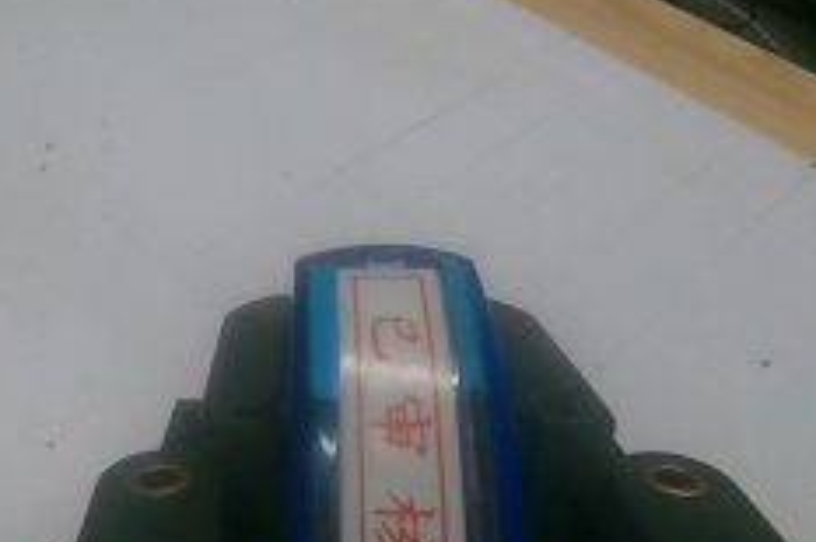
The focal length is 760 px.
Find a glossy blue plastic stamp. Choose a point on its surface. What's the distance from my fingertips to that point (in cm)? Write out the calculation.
Where the fingertips would meet: at (370, 383), depth ≈ 11.2 cm
Glossy blue plastic stamp: at (408, 540), depth ≈ 7.6 cm
Ahead = object depth − fingertip depth = 7.6 − 11.2 = -3.6 cm
Right of the fingertips ≈ 0.1 cm
Down from the fingertips ≈ 1.4 cm
Straight-line distance = √(ahead² + right² + down²) = √((-3.6)² + 0.1² + 1.4²) = 3.9 cm
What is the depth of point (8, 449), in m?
0.216
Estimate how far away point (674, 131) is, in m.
0.314
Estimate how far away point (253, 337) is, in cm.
9.5
